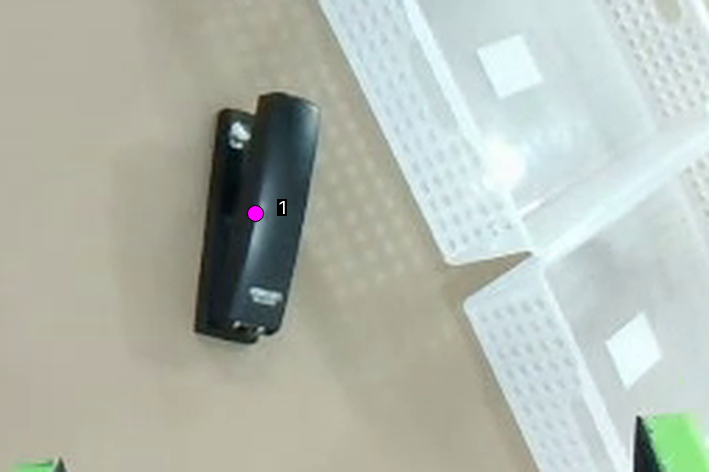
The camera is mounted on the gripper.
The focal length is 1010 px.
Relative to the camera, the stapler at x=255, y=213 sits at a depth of 462 mm.
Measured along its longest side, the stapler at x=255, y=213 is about 118 mm.
